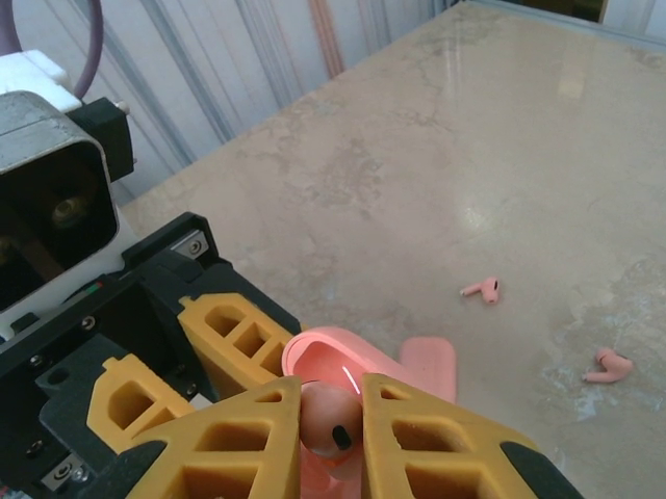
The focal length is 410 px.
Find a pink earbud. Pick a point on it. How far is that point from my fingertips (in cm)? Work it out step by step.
Where the fingertips would meet: at (333, 394), depth ~ 9.4 cm
Pink earbud: at (618, 366), depth ~ 28.5 cm
Ahead = object depth - fingertip depth = 28.5 - 9.4 = 19.1 cm
Right of the fingertips ~ 20.1 cm
Down from the fingertips ~ 5.0 cm
Straight-line distance = sqrt(ahead**2 + right**2 + down**2) = sqrt(19.1**2 + 20.1**2 + 5.0**2) = 28.2 cm
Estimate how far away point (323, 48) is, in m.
0.68
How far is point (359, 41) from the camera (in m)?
0.71
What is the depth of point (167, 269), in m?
0.14
